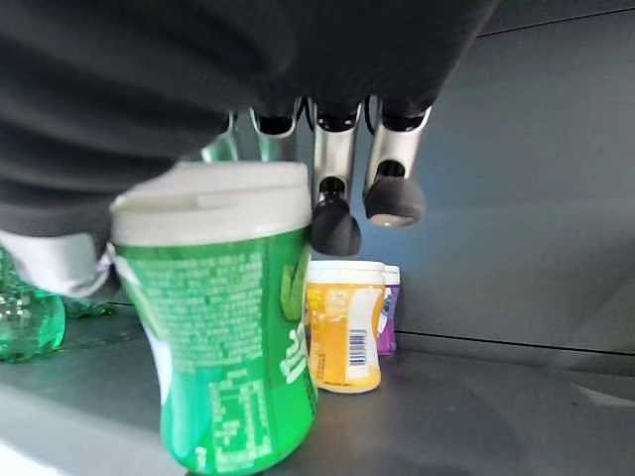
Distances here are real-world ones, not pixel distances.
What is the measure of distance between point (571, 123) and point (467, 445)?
0.278m

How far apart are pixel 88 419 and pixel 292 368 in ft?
0.444

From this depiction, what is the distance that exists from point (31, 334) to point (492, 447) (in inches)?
13.12

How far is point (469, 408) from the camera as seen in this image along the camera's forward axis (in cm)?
18.8

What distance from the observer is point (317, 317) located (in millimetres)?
215

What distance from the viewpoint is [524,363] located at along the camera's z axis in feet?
0.903

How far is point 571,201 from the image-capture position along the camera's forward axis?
26.5 centimetres

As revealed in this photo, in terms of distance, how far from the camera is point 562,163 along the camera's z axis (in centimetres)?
26.8

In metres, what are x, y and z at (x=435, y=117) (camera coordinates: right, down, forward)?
(0.131, -0.134, 0.310)

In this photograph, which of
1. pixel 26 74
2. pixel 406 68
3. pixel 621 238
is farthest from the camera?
pixel 621 238

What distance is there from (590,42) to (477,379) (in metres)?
0.299

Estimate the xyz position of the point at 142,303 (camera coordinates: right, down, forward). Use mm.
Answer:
(-47, 15, 92)

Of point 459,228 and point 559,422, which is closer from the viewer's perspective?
point 559,422

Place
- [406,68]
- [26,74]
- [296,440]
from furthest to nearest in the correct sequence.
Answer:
1. [296,440]
2. [406,68]
3. [26,74]

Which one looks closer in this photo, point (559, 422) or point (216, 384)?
point (216, 384)

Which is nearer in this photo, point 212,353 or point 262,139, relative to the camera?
point 212,353

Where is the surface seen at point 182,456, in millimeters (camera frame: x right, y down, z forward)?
(-39, 66, 102)

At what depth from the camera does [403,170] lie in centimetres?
10.8

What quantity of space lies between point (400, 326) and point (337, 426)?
0.175m

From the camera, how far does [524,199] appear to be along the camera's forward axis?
279mm

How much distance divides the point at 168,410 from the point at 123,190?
0.074m

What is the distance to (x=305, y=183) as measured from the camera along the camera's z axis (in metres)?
0.101

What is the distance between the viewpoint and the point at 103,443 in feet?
0.479
